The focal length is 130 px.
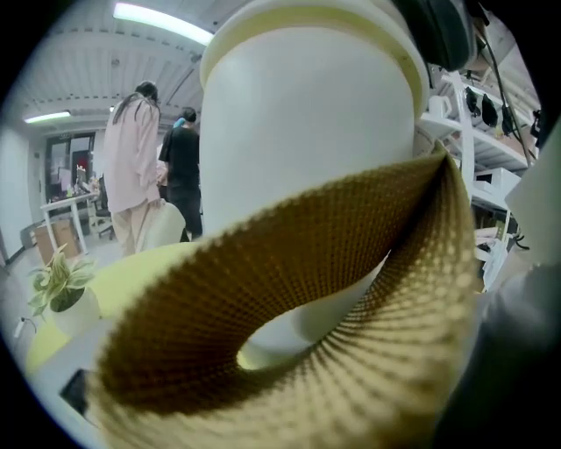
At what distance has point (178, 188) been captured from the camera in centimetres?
103.9

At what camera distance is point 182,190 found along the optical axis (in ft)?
3.500

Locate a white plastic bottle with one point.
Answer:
(307, 131)

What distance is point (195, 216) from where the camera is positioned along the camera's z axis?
4.077 feet
